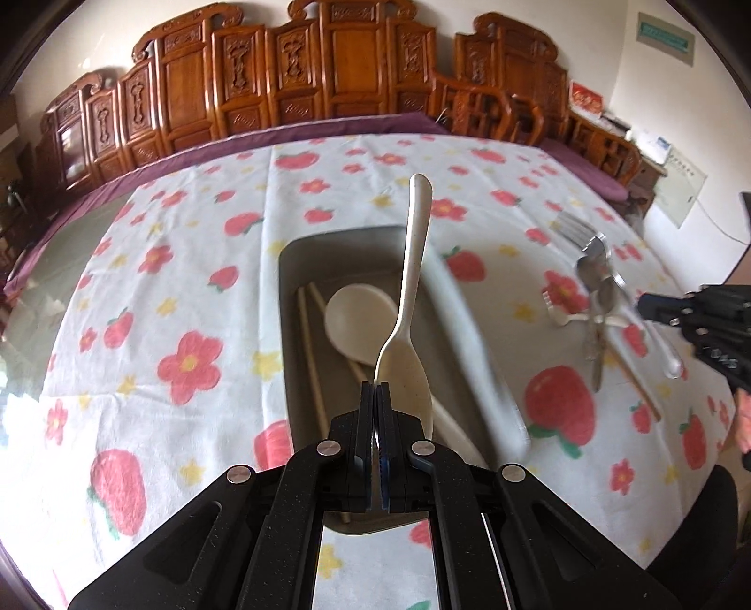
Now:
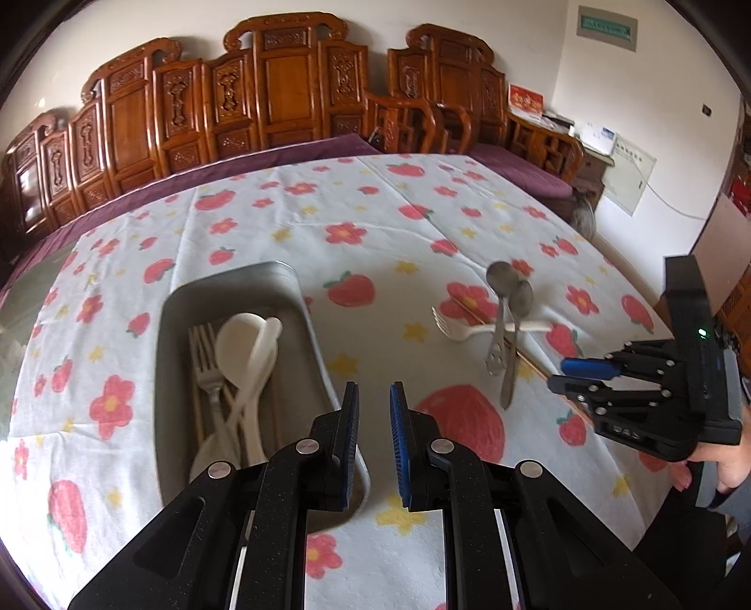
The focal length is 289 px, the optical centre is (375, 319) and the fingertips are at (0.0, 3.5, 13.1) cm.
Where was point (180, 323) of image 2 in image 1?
[291, 278]
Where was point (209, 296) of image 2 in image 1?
[324, 252]
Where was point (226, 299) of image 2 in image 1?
[343, 258]
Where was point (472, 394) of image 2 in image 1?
[572, 375]
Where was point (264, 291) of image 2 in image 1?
[386, 253]
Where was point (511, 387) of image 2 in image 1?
[600, 373]
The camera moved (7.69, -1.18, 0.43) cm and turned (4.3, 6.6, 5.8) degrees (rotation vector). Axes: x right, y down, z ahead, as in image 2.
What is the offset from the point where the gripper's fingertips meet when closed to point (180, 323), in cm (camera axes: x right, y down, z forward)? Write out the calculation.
In image 1: (291, 278)
Lens distortion: too large to triangulate
Estimated depth ≈ 21.1 cm
Right of the camera ≈ -17.0 cm
Down from the camera ≈ 0.4 cm
From the fingertips = (right, down, depth) − fingertips = (-17.0, 0.4, 21.1) − (0.0, 3.5, 13.1) = (-17.0, -3.1, 8.0) cm
Between the fingers? no
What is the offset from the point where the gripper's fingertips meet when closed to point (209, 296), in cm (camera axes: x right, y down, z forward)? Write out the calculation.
In image 1: (324, 252)
Lens distortion: too large to triangulate
Estimated depth ≈ 22.6 cm
Right of the camera ≈ -14.8 cm
Down from the camera ≈ -2.0 cm
From the fingertips = (right, down, depth) − fingertips = (-14.8, -2.0, 22.6) − (0.0, 3.5, 13.1) = (-14.8, -5.5, 9.5) cm
Between the fingers? no
